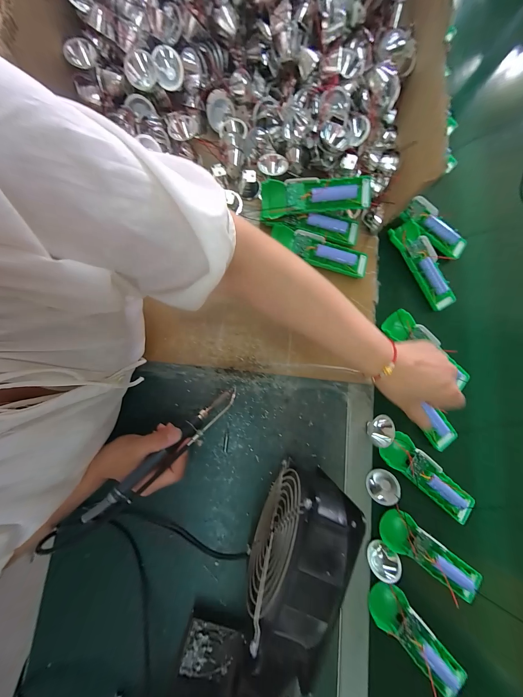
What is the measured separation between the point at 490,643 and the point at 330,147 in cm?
102.0

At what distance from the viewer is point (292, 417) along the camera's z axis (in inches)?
14.48

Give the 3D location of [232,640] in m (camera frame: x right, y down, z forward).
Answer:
(-0.037, 0.368, 0.302)

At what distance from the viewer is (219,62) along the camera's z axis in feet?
1.11

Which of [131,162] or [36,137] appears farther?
[131,162]

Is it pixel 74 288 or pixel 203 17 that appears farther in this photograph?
pixel 203 17

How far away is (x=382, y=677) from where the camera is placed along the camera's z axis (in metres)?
0.42

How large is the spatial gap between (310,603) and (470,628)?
0.70m

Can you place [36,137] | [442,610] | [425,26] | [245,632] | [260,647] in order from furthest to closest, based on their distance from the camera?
[442,610] → [425,26] → [245,632] → [260,647] → [36,137]

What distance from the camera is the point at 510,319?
2.043 feet

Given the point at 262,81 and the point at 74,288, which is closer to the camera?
the point at 74,288

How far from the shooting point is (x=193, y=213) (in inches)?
6.50

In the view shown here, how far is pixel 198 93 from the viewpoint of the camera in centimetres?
35.1

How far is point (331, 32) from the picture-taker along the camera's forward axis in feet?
0.97

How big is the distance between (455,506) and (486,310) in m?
0.57

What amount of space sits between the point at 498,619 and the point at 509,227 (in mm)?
920

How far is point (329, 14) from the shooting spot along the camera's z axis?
0.935ft

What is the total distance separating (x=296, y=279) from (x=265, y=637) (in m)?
0.32

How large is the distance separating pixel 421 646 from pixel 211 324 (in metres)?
0.49

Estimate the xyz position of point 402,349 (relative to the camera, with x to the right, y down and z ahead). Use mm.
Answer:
(163, 1, 278)

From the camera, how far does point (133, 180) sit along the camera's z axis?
0.483ft

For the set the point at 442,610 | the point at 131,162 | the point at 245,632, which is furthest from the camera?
the point at 442,610

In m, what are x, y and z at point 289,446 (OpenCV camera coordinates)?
(0.042, 0.148, 0.360)
